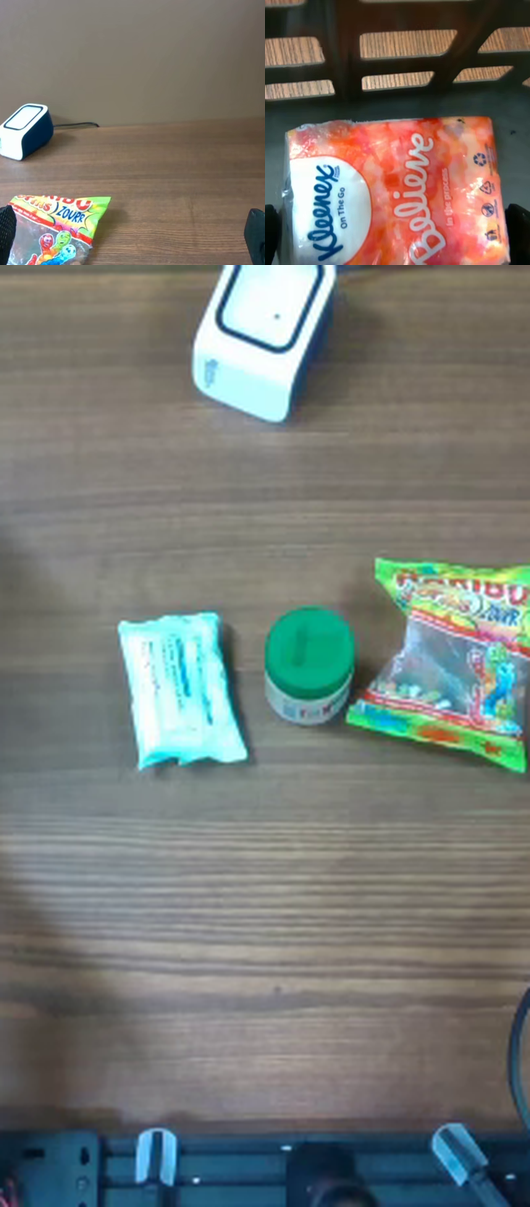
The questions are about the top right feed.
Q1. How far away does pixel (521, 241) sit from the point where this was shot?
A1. Approximately 8.8 cm.

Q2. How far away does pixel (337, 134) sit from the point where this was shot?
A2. Approximately 8.3 cm.

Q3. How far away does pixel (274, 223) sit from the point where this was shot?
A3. Approximately 9.8 cm.

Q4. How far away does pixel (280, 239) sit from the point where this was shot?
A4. Approximately 9.6 cm.

